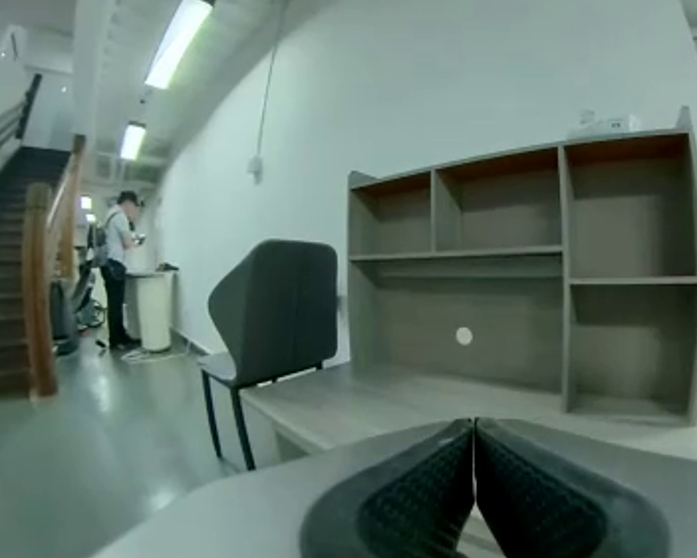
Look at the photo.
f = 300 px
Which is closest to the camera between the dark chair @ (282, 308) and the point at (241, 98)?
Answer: The dark chair @ (282, 308).
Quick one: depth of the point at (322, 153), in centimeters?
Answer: 125.5 cm.
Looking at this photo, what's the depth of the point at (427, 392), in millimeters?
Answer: 680 mm.
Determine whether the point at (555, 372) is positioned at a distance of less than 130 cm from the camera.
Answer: Yes.
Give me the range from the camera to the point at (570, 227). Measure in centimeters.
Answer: 46.4 cm.
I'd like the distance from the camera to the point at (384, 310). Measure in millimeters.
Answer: 969 mm.
